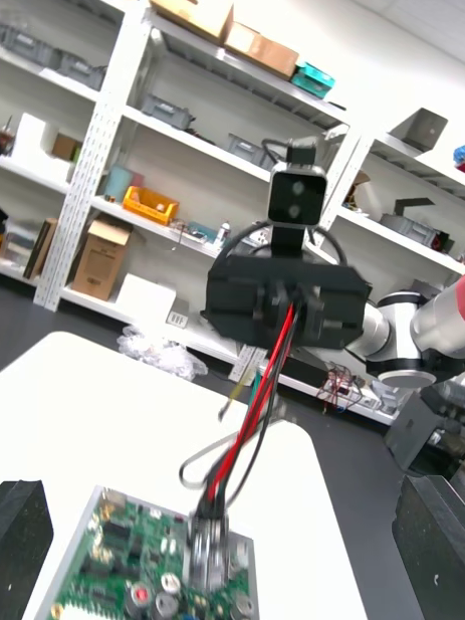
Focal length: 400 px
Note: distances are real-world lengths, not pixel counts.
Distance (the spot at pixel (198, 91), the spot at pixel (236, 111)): 0.27 meters.
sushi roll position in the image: No sushi roll in this image.
